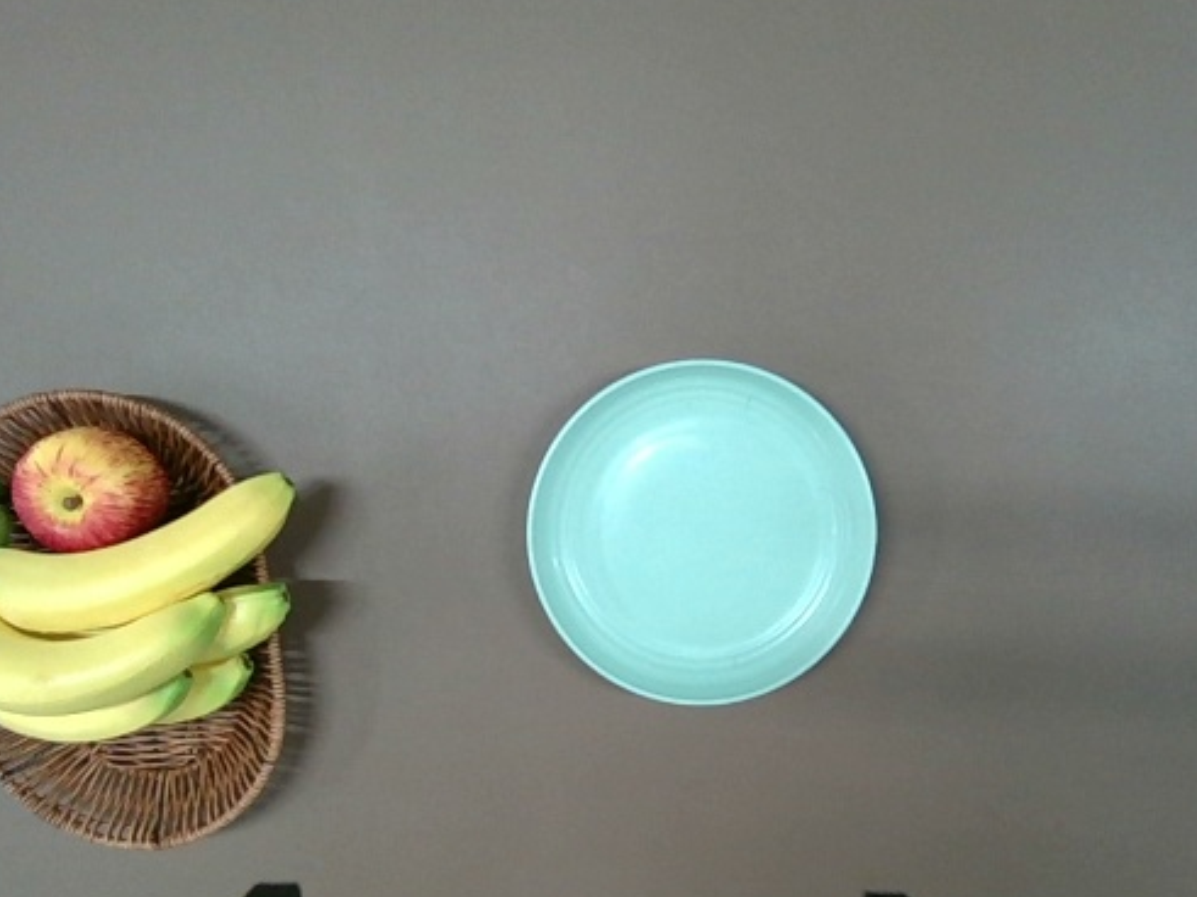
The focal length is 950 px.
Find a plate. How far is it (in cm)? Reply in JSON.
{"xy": [703, 532], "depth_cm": 55.8}
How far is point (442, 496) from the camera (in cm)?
56.6
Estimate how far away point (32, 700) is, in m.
0.486
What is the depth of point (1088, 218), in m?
0.521
